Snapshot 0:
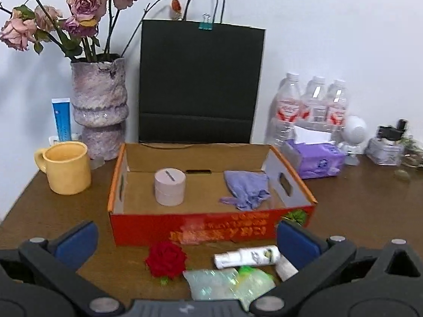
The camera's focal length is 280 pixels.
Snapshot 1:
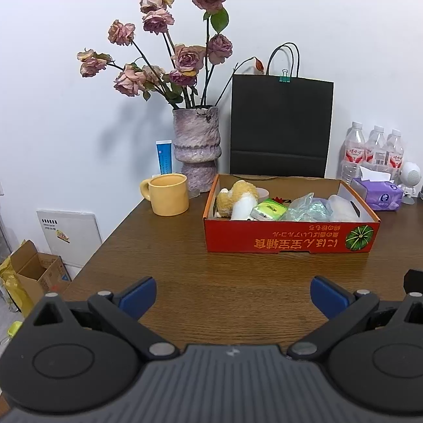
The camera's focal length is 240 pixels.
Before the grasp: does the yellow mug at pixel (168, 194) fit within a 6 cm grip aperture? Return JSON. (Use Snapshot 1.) {"value": false}
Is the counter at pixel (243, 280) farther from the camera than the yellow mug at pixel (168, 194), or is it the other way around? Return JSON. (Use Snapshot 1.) {"value": "yellow mug"}
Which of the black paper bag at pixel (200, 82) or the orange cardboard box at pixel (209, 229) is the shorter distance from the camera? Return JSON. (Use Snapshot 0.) {"value": "orange cardboard box"}
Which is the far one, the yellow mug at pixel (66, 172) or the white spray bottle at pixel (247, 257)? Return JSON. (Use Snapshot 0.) {"value": "yellow mug"}
